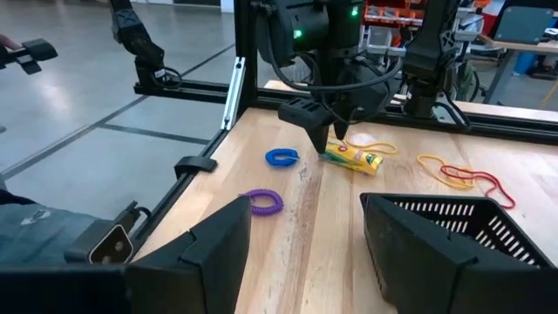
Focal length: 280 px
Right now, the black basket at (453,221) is 0.296 m from the gripper tips.
